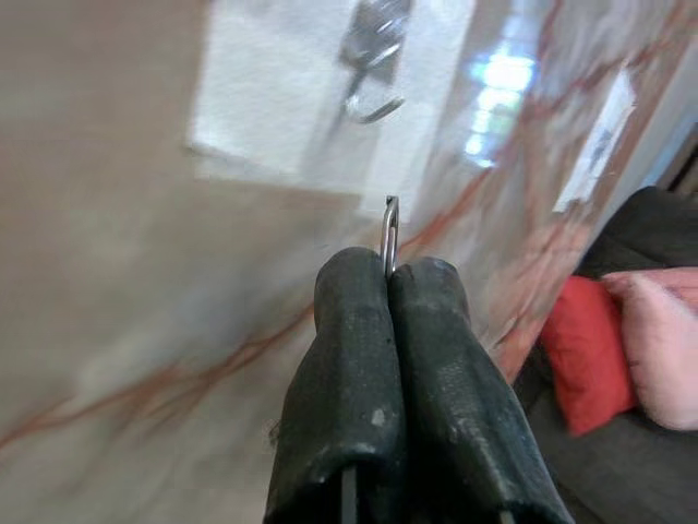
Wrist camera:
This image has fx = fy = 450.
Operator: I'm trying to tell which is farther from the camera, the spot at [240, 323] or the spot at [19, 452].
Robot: Farther: the spot at [240, 323]
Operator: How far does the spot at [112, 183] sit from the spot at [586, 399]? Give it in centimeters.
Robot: Roughly 103.9cm.
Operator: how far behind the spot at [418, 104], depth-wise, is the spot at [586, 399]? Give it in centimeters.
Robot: Looks like 78.1cm.
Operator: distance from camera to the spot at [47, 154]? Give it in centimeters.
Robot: 7.3cm, roughly.
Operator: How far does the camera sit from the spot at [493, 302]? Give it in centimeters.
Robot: I'd say 31.5cm.
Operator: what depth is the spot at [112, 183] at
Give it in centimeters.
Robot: 8.3cm, roughly.
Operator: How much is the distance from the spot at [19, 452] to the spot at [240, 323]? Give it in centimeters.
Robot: approx 5.6cm
